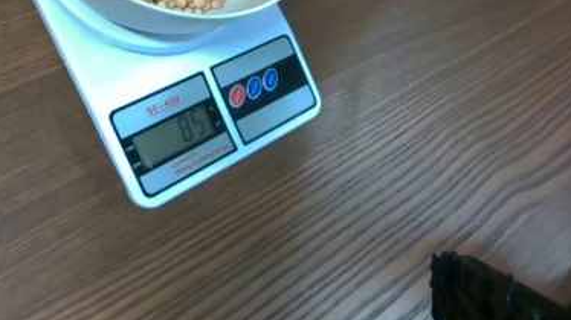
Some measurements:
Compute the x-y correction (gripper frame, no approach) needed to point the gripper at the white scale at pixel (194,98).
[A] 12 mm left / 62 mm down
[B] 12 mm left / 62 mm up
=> A
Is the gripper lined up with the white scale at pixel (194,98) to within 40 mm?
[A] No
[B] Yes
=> A
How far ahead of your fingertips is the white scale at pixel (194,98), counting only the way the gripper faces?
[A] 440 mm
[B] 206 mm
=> B
